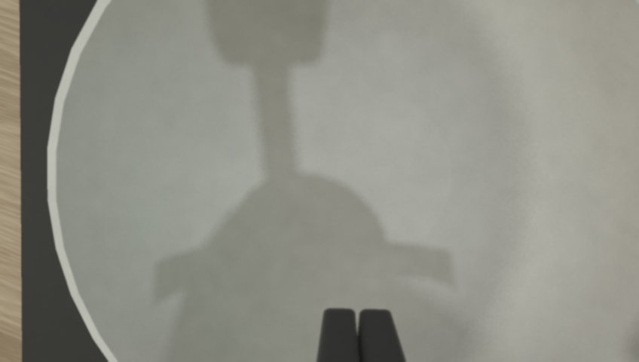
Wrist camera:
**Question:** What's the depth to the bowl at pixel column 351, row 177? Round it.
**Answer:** About 20 centimetres from the camera.

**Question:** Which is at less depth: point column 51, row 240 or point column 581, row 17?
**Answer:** Point column 581, row 17 is the nearer one.

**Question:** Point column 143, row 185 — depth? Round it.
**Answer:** About 17 centimetres from the camera.

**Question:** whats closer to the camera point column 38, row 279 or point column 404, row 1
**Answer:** I'd say point column 404, row 1.

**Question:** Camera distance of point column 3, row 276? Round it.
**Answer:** The depth is 25 centimetres.

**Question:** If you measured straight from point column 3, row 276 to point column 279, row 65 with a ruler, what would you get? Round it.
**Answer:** That's roughly 20 centimetres.

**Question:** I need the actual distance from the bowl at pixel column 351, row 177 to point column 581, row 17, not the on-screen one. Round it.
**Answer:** I get 10 centimetres.

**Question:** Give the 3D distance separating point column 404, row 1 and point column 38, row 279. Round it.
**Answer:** Estimated: 23 centimetres.

